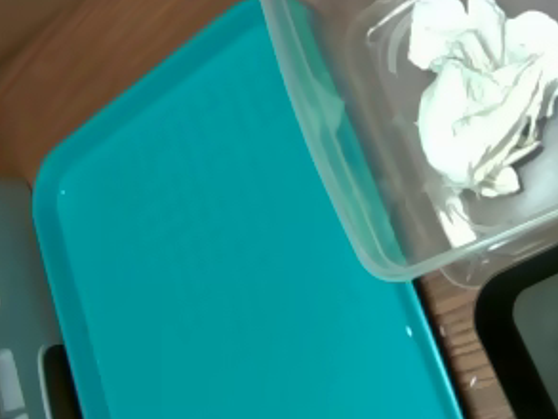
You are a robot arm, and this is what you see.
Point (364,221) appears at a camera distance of 284 mm.
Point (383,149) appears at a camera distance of 379 mm.
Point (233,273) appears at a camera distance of 445 mm.
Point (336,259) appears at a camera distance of 398 mm.
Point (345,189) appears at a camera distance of 288 mm.
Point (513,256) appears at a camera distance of 324 mm.
